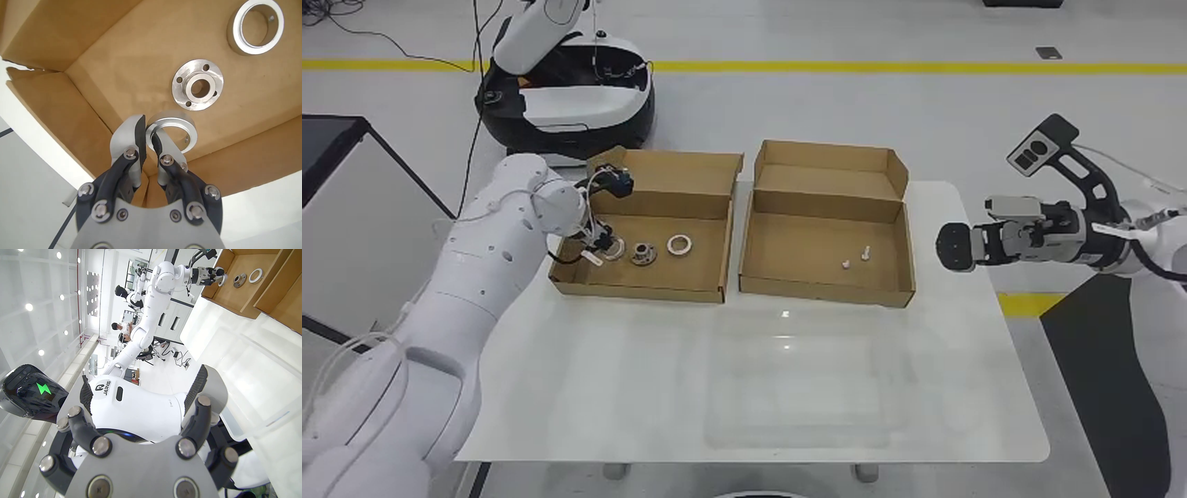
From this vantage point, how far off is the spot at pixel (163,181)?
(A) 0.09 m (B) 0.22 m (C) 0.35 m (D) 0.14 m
(A)
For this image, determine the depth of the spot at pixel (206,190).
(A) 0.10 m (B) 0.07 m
(B)
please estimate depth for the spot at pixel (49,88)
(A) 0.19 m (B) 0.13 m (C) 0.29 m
(B)
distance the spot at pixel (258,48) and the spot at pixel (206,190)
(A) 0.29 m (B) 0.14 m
(B)
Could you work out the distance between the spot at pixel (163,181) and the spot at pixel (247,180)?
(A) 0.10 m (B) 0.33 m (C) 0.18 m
(A)
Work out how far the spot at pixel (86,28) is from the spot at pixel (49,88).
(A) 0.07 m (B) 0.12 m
(A)
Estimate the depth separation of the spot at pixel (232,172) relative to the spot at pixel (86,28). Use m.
0.03 m
